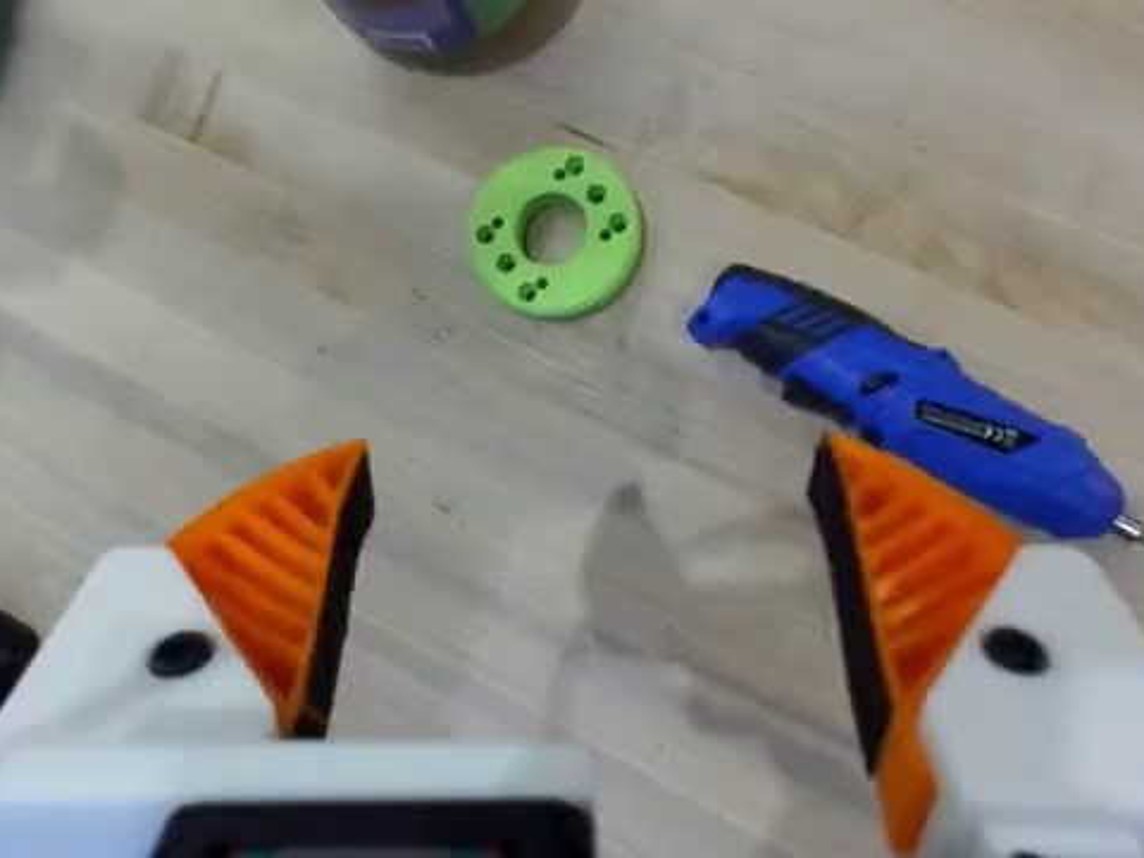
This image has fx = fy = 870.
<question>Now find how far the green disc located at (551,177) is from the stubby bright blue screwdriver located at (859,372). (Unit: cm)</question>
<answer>About 18.1 cm, straight-line.</answer>
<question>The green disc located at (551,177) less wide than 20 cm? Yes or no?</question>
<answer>yes</answer>
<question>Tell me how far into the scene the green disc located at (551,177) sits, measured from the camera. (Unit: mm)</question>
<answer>Roughly 444 mm from the viewpoint.</answer>
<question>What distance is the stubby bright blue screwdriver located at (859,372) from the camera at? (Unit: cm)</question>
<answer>Somewhere near 39.0 cm.</answer>
